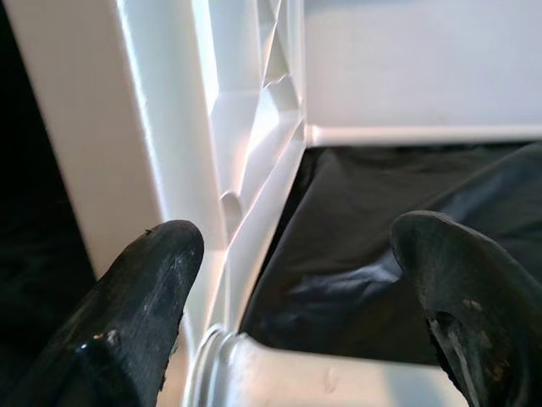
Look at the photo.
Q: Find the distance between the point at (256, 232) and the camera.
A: Approximately 28.0 centimeters.
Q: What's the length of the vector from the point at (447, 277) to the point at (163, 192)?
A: Around 9.0 centimeters, point to point.
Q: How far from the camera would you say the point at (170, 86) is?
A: 11.9 centimeters, roughly.
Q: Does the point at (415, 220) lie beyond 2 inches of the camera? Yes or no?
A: Yes.
